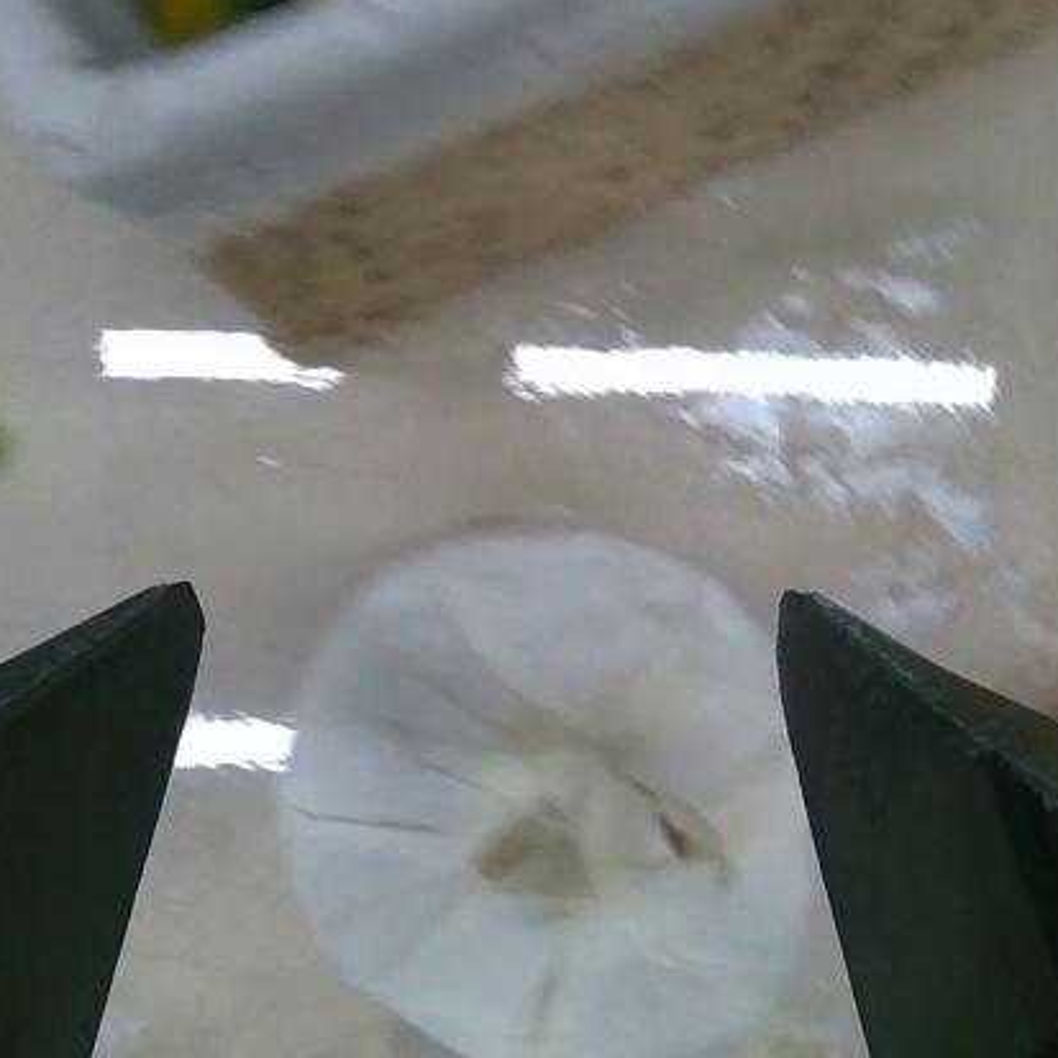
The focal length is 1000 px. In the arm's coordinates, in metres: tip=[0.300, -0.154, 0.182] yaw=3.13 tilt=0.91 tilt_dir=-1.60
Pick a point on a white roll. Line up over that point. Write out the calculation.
White roll: pixel (541, 815)
Going straight down, the gripper lands at: (488, 587)
Offset right in the image ≈ 0.012 m
Offset up in the image ≈ -0.048 m
Image right, in the arm's axes = (cos(yaw), sin(yaw)) = (cos(3.13), sin(3.13)) = (-1.000, 0.012)
Image up, in the arm's axes = (-sin(yaw), cos(yaw)) = (-0.012, -1.000)
Move = offset right × image right + offset up × image up = 0.012 × (-1.000, 0.012) + (-0.048) × (-0.012, -1.000) = (-0.011, 0.048) m
Target = tip + move = (0.300, -0.154) + (-0.011, 0.048) = (0.289, -0.106) m
Length of the move = √((-0.011)² + 0.048²) = 0.049 m
Lined up before moving (within 0.02 m)? 0.049 ≥ 0.02, so no
